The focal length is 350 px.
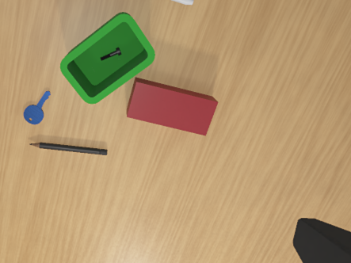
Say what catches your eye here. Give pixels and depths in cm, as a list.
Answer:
- key (35, 110): 42.9 cm
- bolt (112, 54): 41.5 cm
- pen (70, 148): 45.0 cm
- block (171, 106): 43.0 cm

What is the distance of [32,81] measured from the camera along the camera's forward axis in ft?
1.375

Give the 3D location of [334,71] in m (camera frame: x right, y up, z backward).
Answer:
(0.193, 0.074, -0.480)

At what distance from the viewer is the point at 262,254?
570mm

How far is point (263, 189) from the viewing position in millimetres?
527

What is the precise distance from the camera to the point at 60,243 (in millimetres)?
509

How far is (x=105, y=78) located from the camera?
0.430 meters

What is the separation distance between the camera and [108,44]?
417mm

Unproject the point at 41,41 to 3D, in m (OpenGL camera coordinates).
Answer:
(-0.161, 0.109, -0.405)

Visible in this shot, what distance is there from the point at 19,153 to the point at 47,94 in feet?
0.313

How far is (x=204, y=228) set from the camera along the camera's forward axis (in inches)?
21.13

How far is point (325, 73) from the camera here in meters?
0.479
